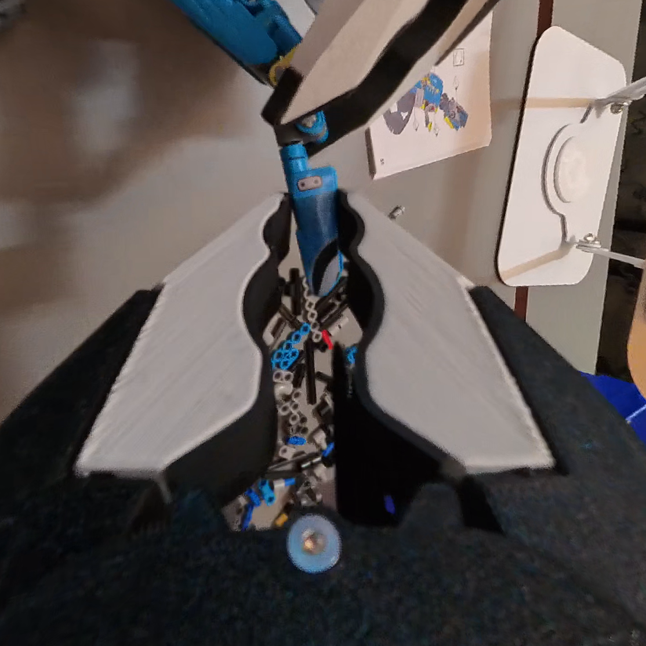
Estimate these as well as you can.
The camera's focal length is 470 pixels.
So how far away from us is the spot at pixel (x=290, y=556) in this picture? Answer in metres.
0.056 m, roughly.
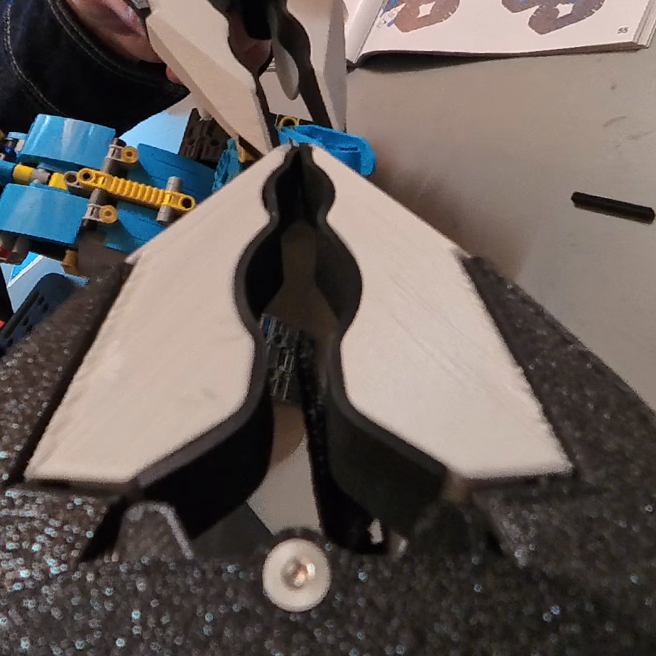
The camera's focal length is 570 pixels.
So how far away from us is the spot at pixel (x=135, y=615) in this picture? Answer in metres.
0.055 m, roughly.
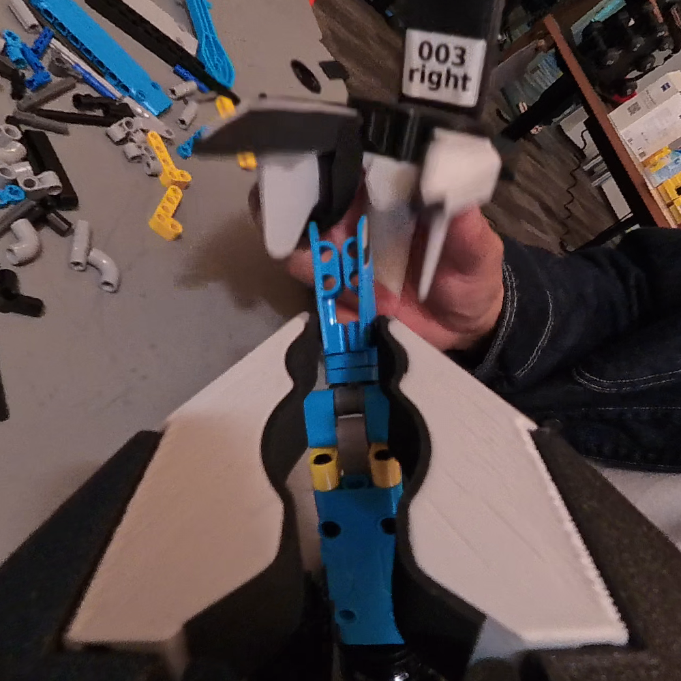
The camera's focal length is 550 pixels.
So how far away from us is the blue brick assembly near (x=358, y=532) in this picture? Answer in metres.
0.146 m, roughly.
